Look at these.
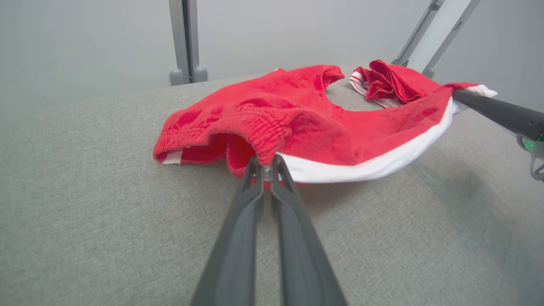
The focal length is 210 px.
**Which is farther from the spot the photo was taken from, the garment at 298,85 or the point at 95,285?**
the garment at 298,85

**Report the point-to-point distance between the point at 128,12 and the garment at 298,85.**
approximately 43.9 cm

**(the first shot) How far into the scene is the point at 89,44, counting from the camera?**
approximately 46.5 cm

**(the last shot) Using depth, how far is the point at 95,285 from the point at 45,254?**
approximately 5.1 cm

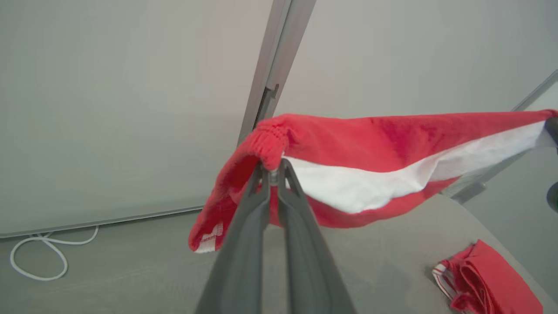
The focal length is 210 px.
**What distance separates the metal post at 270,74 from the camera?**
approximately 38.7 cm

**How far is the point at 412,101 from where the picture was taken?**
approximately 53.7 cm

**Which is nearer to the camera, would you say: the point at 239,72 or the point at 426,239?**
the point at 239,72

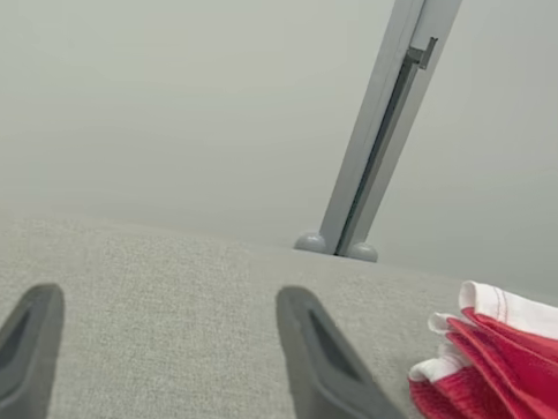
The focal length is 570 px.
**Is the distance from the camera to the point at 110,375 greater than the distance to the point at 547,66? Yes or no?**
no

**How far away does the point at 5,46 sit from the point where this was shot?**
approximately 65.6 cm

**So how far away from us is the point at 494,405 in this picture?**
approximately 25.5 cm

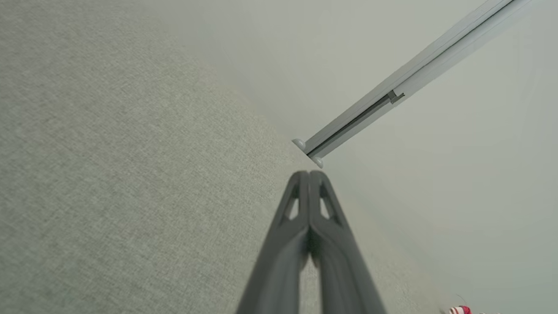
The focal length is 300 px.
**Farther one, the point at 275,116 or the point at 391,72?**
the point at 275,116

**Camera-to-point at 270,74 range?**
approximately 71.5 cm

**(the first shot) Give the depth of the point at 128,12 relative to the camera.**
approximately 46.0 cm

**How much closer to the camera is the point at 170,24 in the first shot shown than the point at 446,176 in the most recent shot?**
22.3 cm

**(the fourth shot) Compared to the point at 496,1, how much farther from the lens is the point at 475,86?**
approximately 8.5 cm

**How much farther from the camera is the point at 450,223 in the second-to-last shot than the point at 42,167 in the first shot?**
59.3 cm

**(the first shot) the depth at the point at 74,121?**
approximately 25.4 cm

